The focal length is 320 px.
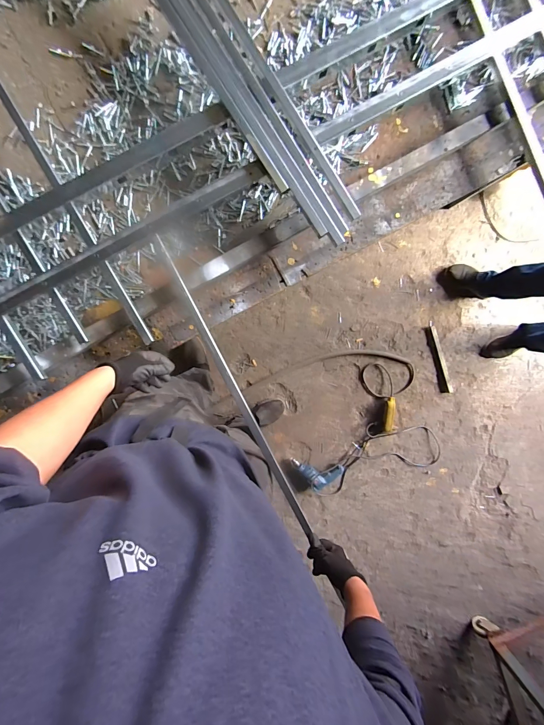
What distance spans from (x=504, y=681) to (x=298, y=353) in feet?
6.701

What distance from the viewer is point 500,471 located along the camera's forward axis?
1.662 metres

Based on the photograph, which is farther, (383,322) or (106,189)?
(383,322)

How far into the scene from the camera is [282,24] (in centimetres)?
78.0

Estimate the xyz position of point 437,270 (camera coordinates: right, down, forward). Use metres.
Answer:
(0.788, -0.441, 1.545)

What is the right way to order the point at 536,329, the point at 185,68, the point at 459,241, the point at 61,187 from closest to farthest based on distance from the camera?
the point at 61,187 < the point at 185,68 < the point at 536,329 < the point at 459,241

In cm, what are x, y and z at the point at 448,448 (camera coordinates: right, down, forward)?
(88.4, 42.9, 161.8)

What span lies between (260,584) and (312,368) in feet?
4.228

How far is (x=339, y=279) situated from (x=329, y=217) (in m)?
0.833

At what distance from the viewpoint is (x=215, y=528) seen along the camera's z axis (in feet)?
0.922

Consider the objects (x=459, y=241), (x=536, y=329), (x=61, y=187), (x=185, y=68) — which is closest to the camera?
(x=61, y=187)

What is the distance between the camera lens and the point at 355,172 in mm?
814

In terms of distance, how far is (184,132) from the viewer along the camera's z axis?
2.388 feet

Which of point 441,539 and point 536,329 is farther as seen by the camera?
point 441,539

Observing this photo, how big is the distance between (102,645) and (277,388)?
1375 mm

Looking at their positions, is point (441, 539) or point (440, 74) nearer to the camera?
point (440, 74)

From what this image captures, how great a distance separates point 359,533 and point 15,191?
1844mm

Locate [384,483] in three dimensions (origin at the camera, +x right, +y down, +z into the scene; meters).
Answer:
(0.558, 0.604, 1.612)

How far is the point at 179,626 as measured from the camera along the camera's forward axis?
0.196 m

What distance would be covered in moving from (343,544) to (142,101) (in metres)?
1.873

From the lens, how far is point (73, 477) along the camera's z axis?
406mm

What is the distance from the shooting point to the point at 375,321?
153.6cm

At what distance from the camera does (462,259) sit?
1576 mm
